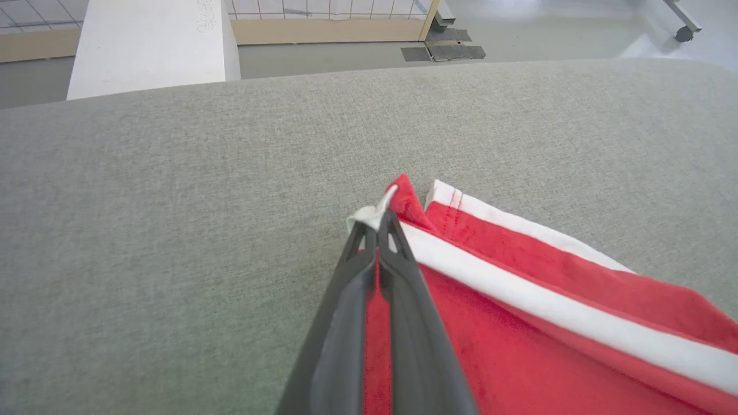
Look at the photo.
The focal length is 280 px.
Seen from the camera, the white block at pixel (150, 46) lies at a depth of 43 centimetres.
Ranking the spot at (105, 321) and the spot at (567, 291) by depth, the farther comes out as the spot at (567, 291).
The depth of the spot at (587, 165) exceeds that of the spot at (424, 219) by 6 centimetres.
